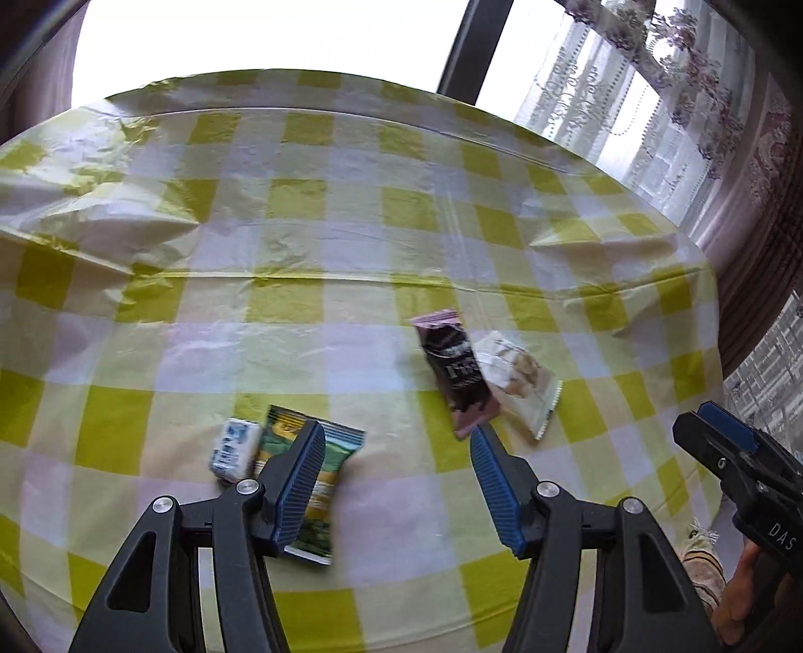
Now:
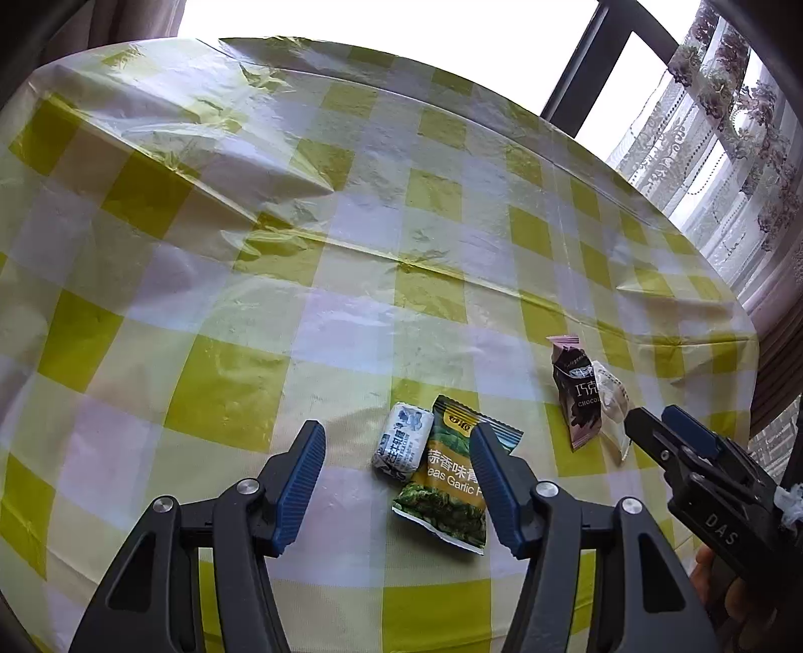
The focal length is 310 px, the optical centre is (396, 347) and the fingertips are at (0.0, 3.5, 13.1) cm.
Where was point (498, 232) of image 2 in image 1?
[367, 219]
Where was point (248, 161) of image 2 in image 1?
[116, 221]
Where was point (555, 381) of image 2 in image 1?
[430, 364]
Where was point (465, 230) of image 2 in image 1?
[328, 226]
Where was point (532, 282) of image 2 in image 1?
[410, 261]
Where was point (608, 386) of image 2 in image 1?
[504, 357]
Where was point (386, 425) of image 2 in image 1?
[217, 441]
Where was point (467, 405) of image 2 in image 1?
[300, 411]
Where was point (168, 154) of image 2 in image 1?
[53, 236]
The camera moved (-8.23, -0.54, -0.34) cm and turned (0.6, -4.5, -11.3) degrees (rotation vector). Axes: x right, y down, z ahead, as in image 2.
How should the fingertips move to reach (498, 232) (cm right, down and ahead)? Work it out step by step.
Same point in image 1: (367, 219)
Lens distortion: too large to triangulate
Estimated depth: about 27.8 cm
Right of the camera: about 10.0 cm
Down from the camera: about -11.2 cm
From the fingertips = (right, down, depth) - fingertips = (10.0, -11.2, 27.8) - (0.0, 3.5, 13.1) = (10.0, -14.7, 14.7) cm
Between the fingers? no
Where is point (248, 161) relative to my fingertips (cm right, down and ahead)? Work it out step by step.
Same point in image 1: (116, 221)
Lens distortion: too large to triangulate
Estimated depth: about 18.6 cm
Right of the camera: about -11.3 cm
Down from the camera: about -14.1 cm
From the fingertips = (right, down, depth) - fingertips = (-11.3, -14.1, 18.6) - (0.0, 3.5, 13.1) = (-11.3, -17.6, 5.5) cm
Between the fingers? no
